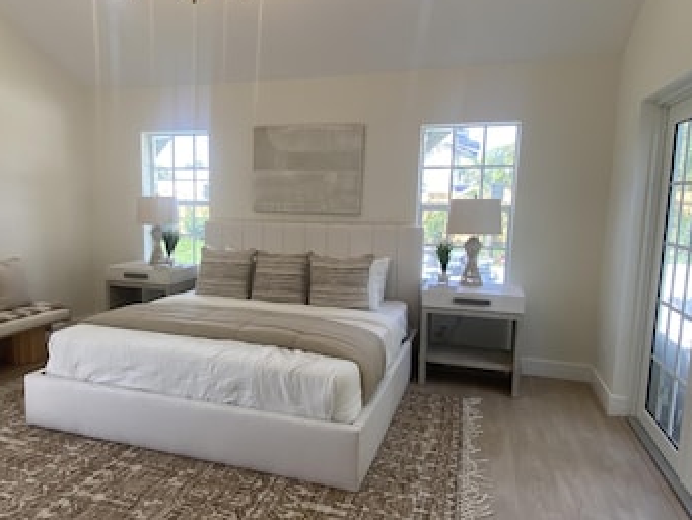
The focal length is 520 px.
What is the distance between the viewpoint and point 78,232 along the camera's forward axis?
5176 millimetres

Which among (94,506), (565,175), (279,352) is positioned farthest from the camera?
(565,175)

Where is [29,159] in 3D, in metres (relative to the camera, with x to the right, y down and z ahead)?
(-2.93, -0.92, 4.51)

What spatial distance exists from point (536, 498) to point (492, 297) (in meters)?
1.58

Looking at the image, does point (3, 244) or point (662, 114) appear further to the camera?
point (3, 244)

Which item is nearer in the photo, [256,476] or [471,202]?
[256,476]

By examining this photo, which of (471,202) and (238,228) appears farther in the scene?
(238,228)

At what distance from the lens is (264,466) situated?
261 cm

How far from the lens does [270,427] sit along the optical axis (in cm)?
256

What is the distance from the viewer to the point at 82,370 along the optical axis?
286cm

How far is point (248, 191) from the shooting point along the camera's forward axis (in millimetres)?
4831

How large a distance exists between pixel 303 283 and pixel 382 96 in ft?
5.68

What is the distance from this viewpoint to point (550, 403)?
3.85 meters

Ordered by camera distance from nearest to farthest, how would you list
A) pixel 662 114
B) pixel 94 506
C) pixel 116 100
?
pixel 94 506
pixel 662 114
pixel 116 100

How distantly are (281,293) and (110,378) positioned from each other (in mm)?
1491

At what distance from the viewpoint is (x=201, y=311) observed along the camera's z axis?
3386 millimetres

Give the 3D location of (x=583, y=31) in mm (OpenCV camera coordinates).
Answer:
(1628, -1600, 3916)

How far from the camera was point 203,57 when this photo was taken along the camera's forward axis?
4.54 meters

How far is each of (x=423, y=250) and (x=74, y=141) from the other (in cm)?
361

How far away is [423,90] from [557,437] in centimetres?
276

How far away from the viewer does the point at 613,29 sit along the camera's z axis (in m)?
3.88

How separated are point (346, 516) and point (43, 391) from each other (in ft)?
6.18

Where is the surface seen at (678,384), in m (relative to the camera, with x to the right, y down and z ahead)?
(1.75, 0.67, 3.03)
